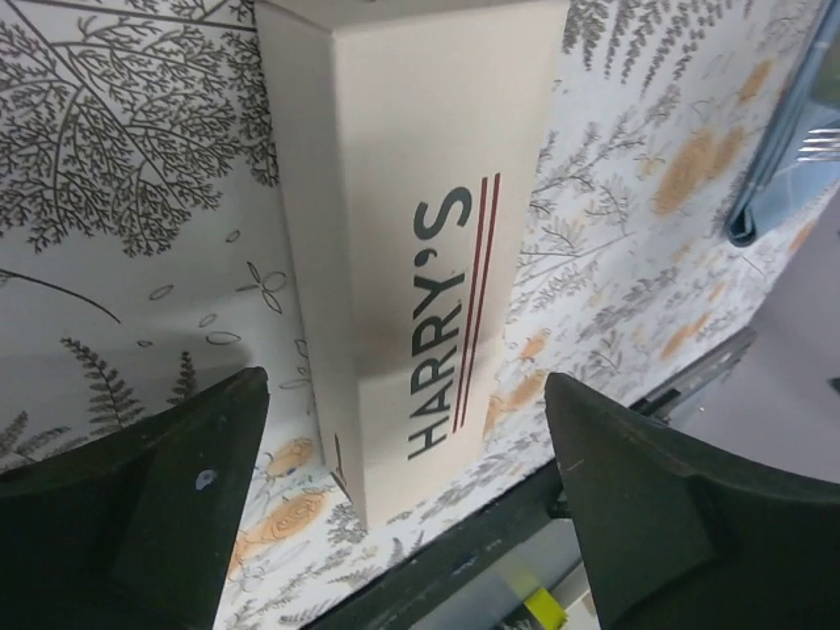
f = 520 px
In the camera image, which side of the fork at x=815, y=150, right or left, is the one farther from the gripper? right
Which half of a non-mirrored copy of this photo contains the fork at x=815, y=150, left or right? right
